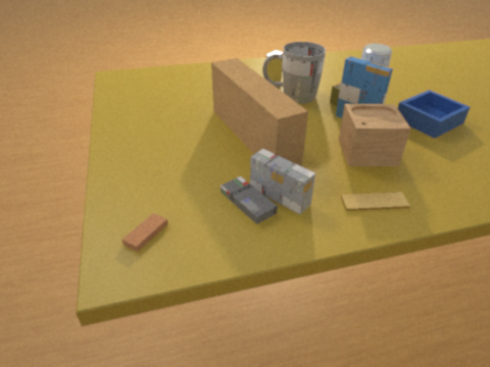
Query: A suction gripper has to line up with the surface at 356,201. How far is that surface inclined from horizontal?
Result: 0 degrees
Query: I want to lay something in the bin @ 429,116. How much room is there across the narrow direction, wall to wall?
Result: 8 centimeters
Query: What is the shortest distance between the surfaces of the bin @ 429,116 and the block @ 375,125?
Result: 8 centimeters
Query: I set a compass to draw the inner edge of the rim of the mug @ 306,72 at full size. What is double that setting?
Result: 8 centimeters
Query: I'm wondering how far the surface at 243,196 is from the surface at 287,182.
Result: 7 centimeters
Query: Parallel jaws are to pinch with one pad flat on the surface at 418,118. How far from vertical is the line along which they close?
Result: 89 degrees
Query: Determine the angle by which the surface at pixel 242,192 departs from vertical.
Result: 90 degrees
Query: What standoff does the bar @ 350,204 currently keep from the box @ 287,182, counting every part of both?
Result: 5 centimeters
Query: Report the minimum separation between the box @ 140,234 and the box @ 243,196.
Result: 10 centimeters
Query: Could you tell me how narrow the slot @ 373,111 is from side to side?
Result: 4 centimeters
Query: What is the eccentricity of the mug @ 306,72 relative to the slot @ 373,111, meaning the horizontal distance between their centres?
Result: 23 centimeters
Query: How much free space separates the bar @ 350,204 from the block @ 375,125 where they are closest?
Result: 8 centimeters
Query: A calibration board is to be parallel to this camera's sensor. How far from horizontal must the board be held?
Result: 51 degrees
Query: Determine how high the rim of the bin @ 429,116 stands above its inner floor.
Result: 3 centimeters
